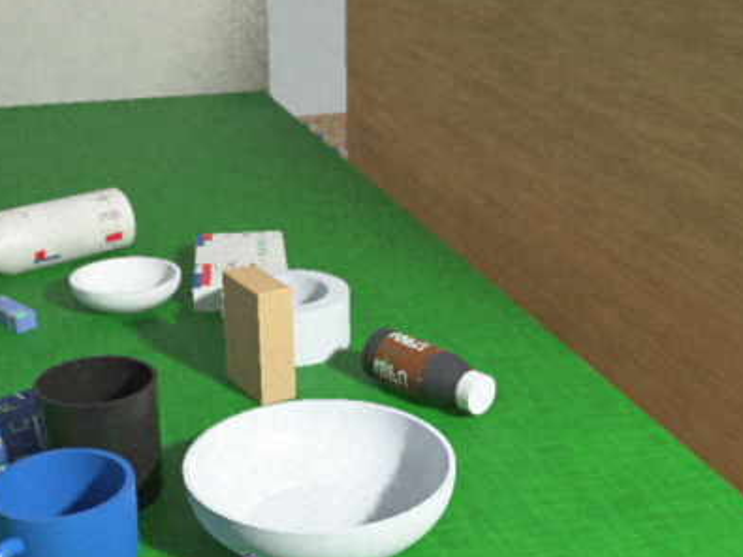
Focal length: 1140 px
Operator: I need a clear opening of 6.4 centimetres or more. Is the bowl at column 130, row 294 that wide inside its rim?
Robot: yep
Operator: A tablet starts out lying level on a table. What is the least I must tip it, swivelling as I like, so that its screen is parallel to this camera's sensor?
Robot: 70°
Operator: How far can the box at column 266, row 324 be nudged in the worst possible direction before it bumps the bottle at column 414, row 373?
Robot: 5.8 centimetres
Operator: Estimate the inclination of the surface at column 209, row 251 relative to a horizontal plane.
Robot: 0°
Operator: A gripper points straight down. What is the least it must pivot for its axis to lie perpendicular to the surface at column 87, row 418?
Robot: 89°
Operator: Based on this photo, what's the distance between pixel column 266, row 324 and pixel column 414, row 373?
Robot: 12.1 centimetres
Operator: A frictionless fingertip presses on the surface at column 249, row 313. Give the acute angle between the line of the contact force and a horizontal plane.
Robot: 0°
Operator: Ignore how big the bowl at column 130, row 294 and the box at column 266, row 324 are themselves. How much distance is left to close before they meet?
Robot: 15.1 centimetres
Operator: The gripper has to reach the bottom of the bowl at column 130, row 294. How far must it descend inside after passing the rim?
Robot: 2.7 centimetres
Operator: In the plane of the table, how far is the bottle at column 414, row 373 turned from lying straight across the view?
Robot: 46°
